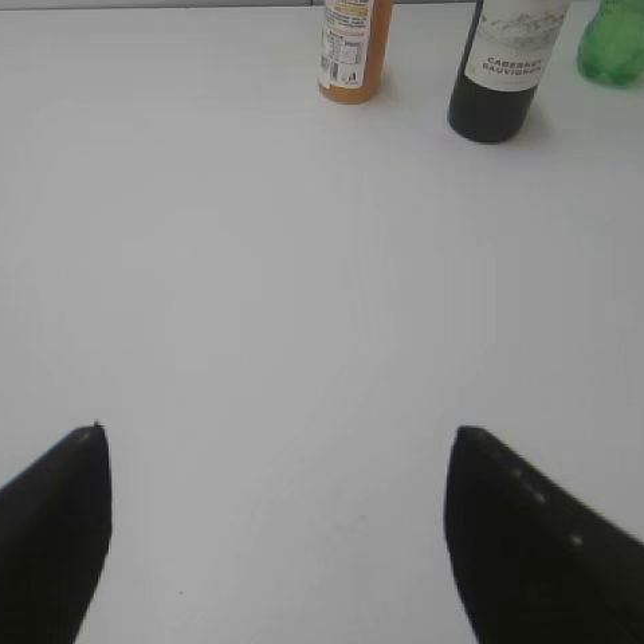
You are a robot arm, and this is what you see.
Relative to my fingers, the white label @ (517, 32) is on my right.
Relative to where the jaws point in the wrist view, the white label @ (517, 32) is 8 cm up.
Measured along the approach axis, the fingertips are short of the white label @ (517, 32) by 35 cm.
